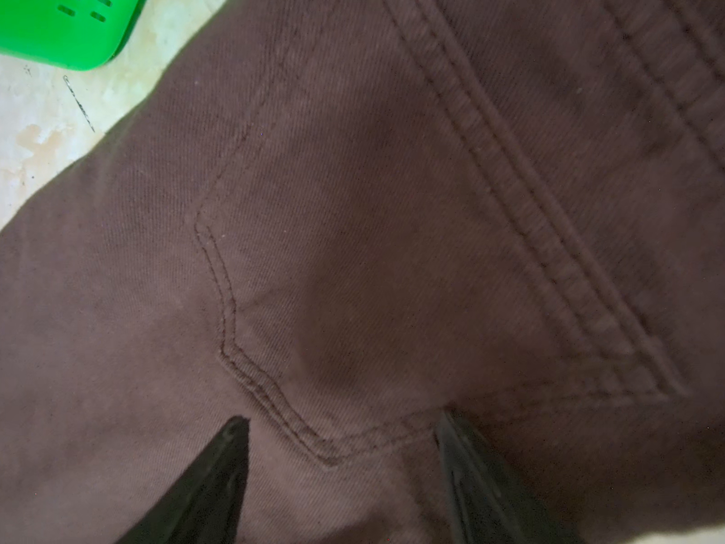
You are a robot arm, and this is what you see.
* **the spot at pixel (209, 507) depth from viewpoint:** 7.7 centimeters.
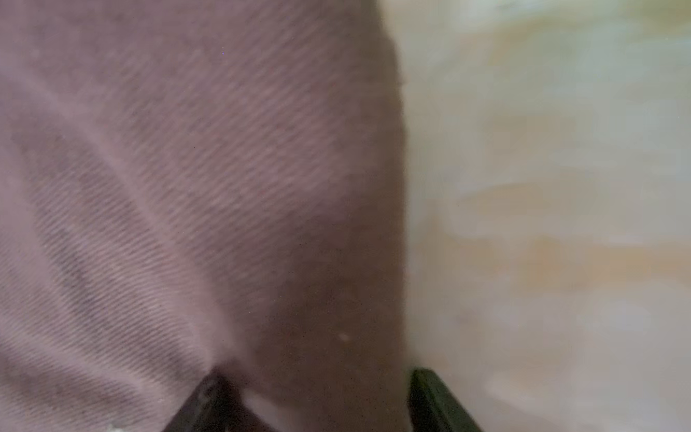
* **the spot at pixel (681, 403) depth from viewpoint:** 8.4 centimeters.
